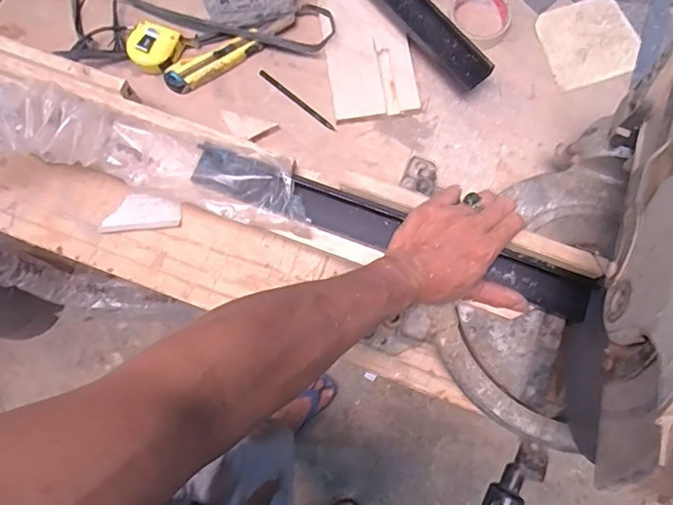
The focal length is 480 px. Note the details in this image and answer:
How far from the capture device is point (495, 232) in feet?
1.500

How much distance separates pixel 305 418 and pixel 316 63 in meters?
0.925

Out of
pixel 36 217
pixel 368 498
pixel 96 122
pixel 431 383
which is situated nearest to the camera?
pixel 96 122

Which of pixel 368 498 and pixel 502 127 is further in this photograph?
pixel 368 498

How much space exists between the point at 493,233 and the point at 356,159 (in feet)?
0.840

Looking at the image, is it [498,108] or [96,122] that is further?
[498,108]

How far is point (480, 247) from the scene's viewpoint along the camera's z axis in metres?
0.454

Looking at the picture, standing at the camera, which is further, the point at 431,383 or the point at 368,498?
the point at 368,498

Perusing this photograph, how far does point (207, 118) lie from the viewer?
67.4cm

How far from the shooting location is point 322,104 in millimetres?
666

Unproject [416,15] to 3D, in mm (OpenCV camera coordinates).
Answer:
(105, -311, 632)

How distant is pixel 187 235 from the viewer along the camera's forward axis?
0.634 m

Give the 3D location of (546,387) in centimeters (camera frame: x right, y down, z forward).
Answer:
(22.0, 14.2, 50.1)

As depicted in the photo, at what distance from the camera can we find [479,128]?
0.654 meters

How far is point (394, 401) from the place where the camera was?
4.404 feet

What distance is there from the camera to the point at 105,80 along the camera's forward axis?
54.5 centimetres

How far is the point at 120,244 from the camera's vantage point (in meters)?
0.638

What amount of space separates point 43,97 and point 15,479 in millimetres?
455

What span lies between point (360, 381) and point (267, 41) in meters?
0.944

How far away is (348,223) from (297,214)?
5.6 centimetres

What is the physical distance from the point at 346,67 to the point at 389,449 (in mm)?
996

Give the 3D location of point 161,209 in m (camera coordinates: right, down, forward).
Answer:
(-0.229, -0.057, 0.643)

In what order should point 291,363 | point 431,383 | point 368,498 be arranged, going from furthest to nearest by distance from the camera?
point 368,498 → point 431,383 → point 291,363
